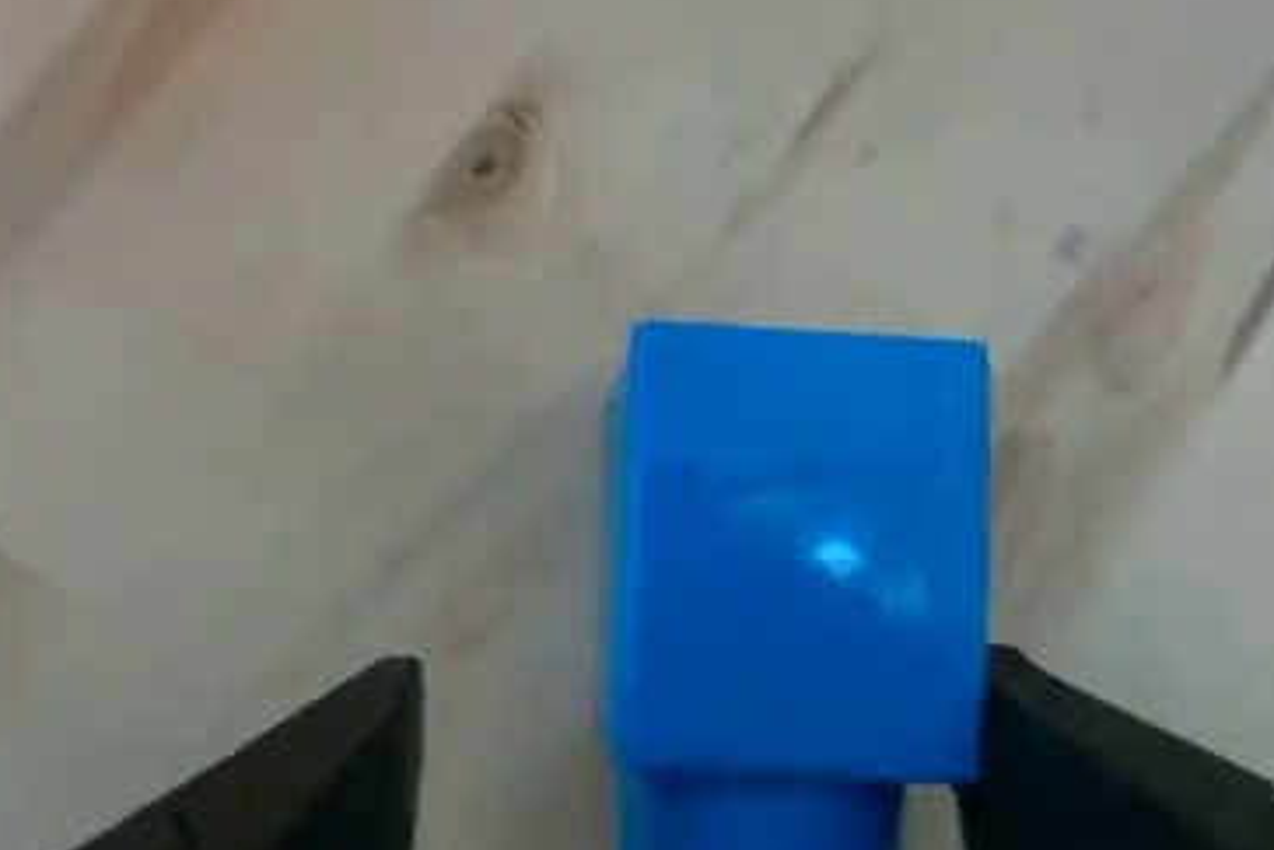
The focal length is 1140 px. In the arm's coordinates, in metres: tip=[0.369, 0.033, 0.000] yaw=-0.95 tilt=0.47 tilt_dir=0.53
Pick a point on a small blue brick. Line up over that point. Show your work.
Small blue brick: at (799, 452)
Where the gripper would land: (685, 698)
Offset right in the picture ~ 0.007 m
Offset up in the picture ~ 0.021 m
Picture right, in the arm's axes = (cos(yaw), sin(yaw)) = (cos(-0.95), sin(-0.95)) = (0.582, -0.813)
Picture up, in the arm's axes = (-sin(yaw), cos(yaw)) = (0.813, 0.582)
Move = offset right * picture right + offset up * picture up = 0.007 * (0.582, -0.813) + 0.021 * (0.813, 0.582) = (0.021, 0.007) m
New position = tip + move = (0.369, 0.033) + (0.021, 0.007) = (0.390, 0.040) m
Distance to move = sqrt(0.021**2 + 0.007**2) = 0.022 m
Lined up before moving (within 0.02 m)? 0.022 >= 0.02, so no
